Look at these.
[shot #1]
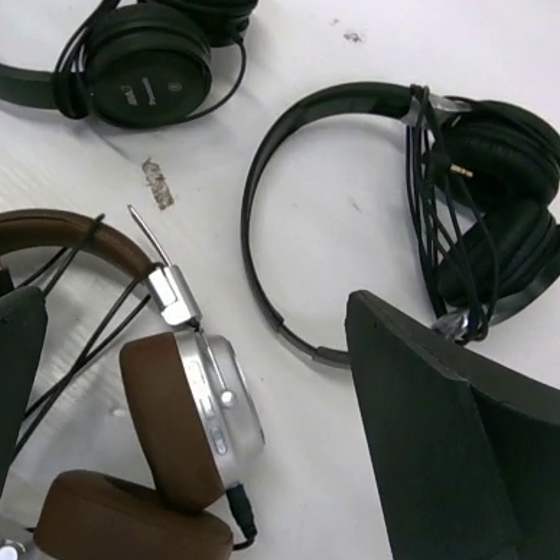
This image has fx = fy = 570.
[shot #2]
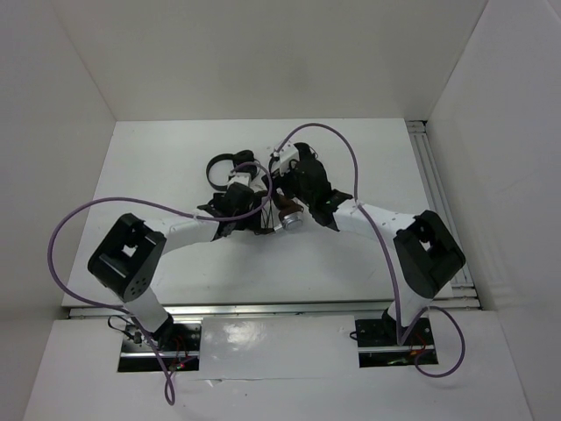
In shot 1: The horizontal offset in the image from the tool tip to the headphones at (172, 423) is 0.4 inches to the left.
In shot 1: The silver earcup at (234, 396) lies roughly 3.5 inches from the fingertips.
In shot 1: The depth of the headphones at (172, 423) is 8.4 inches.
